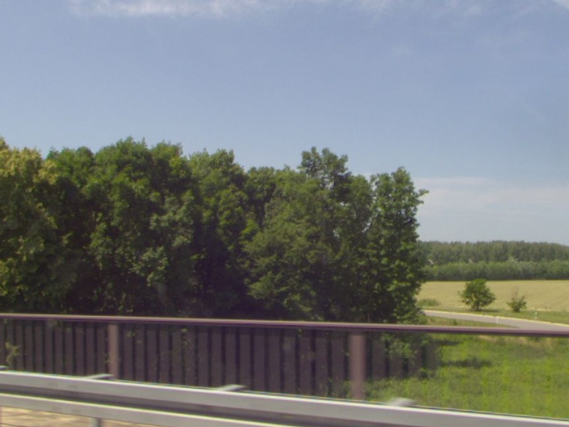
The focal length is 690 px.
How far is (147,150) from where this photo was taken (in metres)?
36.9

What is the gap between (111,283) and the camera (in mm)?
35085

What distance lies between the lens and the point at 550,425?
115ft

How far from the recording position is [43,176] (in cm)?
3457

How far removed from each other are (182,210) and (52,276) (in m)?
7.50

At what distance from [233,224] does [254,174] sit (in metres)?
11.7

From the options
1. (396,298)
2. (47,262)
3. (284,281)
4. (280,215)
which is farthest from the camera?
(396,298)

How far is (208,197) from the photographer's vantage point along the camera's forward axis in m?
41.2

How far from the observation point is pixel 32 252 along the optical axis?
32.9 meters

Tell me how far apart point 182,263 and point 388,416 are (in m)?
13.8

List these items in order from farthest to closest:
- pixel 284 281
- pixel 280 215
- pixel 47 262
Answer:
pixel 280 215, pixel 284 281, pixel 47 262

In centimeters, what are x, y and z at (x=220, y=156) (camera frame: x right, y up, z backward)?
(-458, 388, -4995)

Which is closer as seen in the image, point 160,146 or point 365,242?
point 160,146

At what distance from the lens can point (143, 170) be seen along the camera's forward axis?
3677 cm

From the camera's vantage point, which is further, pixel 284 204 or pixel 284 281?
pixel 284 204

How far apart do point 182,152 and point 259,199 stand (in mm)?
11234

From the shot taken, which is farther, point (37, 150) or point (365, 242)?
point (365, 242)

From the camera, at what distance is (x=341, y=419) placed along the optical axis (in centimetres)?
3413

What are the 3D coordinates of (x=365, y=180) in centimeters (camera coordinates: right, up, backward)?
(768, 291, -6674)

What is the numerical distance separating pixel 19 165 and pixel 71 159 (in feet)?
14.4

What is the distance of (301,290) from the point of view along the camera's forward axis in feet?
138

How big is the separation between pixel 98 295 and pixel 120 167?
6882 mm

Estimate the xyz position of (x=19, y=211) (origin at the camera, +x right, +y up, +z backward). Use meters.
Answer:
(-13.25, 0.13, -34.39)
